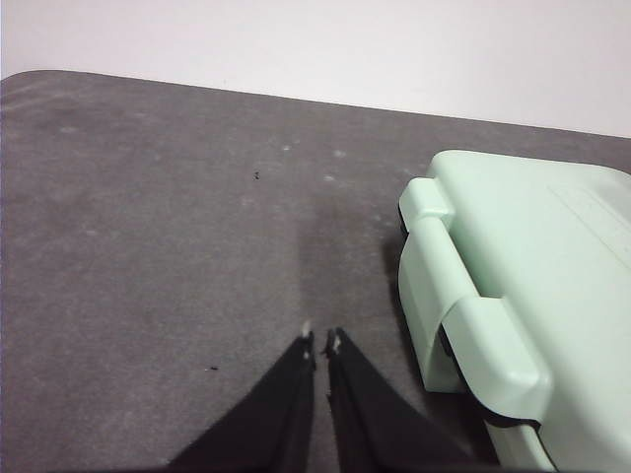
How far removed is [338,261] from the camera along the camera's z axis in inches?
13.83

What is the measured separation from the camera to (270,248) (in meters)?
0.353

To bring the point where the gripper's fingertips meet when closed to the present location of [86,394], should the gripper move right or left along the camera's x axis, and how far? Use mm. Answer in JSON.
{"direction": "left", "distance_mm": 121}

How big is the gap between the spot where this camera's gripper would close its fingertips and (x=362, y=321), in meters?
0.179

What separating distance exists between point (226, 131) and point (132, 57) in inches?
8.82

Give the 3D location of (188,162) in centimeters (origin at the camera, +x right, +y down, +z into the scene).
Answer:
(-13.7, -7.7, 45.9)

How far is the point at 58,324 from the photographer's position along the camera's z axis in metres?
0.262

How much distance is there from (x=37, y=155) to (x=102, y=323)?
24.7 centimetres

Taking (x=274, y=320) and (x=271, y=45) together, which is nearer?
(x=274, y=320)

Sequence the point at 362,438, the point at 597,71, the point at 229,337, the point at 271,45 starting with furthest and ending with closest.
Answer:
the point at 597,71 > the point at 271,45 > the point at 229,337 > the point at 362,438

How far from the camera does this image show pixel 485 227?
0.253 meters

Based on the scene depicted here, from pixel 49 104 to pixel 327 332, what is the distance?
1.521ft

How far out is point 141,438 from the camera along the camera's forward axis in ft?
0.699

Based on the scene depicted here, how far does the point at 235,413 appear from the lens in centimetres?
8.1

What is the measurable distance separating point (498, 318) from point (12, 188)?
15.18 inches

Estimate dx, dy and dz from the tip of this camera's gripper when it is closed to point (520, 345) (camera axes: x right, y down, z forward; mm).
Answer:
(81, 16, 64)

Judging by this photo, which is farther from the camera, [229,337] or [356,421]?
[229,337]

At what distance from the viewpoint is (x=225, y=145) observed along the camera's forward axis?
0.505 metres

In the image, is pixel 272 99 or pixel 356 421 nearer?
pixel 356 421

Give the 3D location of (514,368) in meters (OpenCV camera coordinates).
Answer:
(0.075, 0.052, 0.178)

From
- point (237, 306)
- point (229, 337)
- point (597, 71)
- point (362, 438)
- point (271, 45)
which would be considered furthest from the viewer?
point (597, 71)

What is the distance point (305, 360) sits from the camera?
0.331 feet

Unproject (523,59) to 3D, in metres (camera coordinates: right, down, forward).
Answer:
(0.299, -0.265, 0.673)

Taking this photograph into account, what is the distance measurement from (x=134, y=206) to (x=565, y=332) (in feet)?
1.073

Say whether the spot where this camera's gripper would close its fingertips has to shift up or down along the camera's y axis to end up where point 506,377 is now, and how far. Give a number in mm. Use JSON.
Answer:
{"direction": "down", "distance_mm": 26}

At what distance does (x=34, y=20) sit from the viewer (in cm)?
60.3

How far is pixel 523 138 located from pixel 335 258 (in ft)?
1.508
